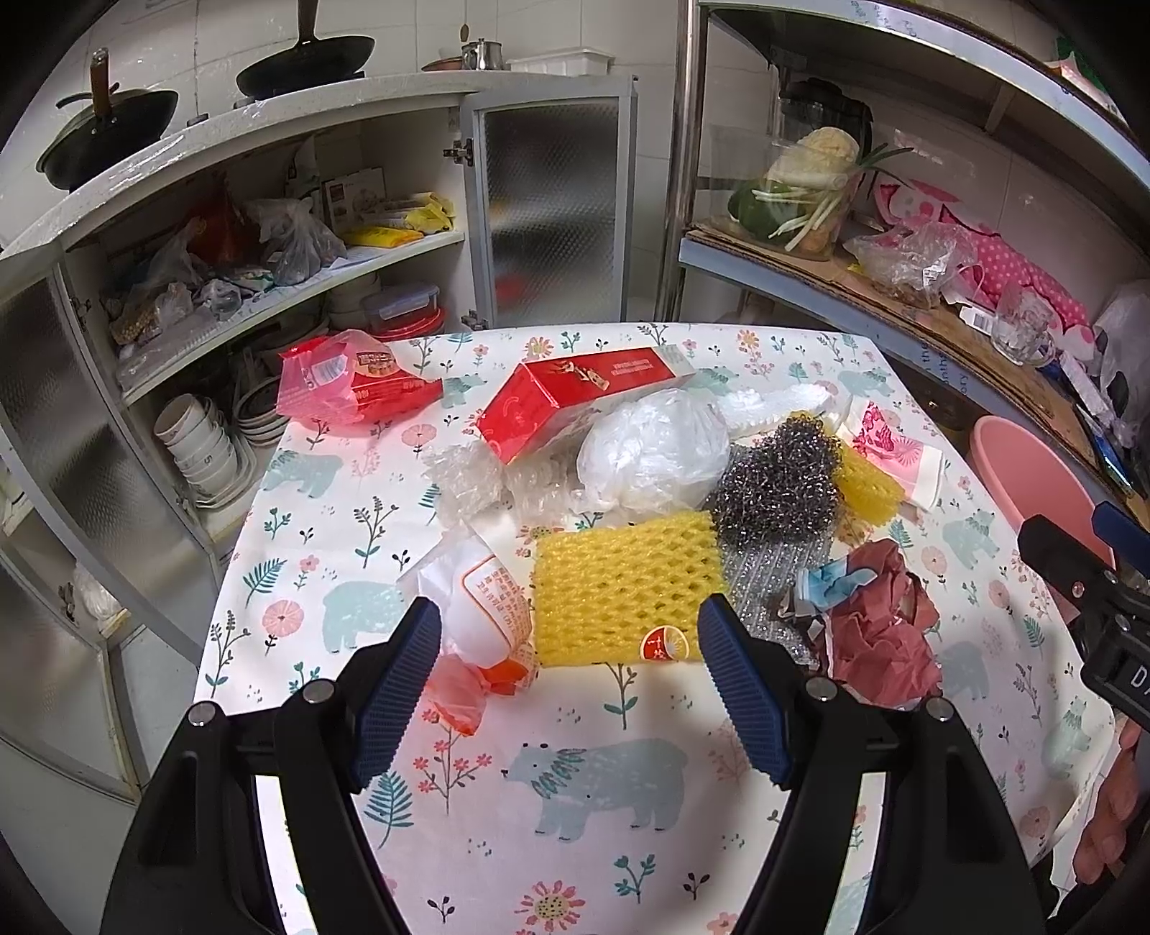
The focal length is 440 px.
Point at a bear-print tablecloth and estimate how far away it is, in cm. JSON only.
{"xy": [590, 785], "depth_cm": 13.4}
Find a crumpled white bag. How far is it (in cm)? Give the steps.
Location: (651, 447)
Edges: (576, 469), (730, 439)
Size in the image = √((730 - 576)² + (469 - 439)²) = 157 px
True size ≈ 7.2 cm
Distance = focal length × true size / size in the image = 440 × 7.2 / 157 = 20.2 cm
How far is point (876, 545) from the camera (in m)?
0.140
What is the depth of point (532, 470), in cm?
19.7
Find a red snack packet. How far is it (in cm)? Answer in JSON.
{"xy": [346, 382], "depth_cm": 23.2}
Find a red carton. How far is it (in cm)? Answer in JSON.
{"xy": [568, 400], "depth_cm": 16.3}
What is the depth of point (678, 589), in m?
0.168
